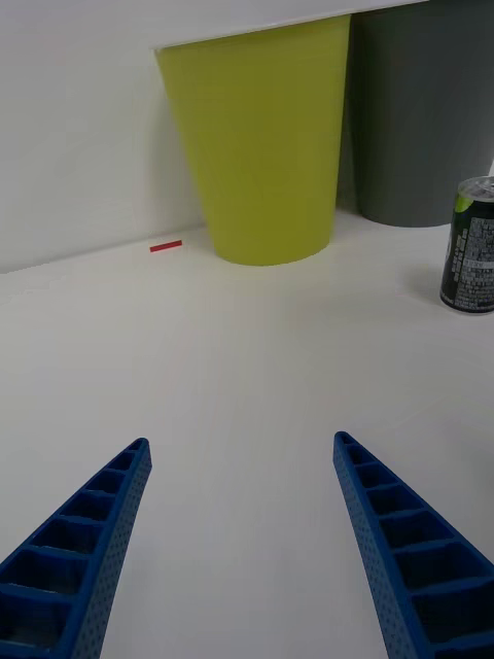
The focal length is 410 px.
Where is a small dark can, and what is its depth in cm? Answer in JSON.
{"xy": [470, 247], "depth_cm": 32.0}
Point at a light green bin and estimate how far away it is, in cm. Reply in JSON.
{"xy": [265, 139], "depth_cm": 38.7}
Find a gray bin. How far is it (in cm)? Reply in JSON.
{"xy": [422, 112], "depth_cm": 42.5}
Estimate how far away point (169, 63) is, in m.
0.37
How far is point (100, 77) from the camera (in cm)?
47.4
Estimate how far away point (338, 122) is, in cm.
42.1
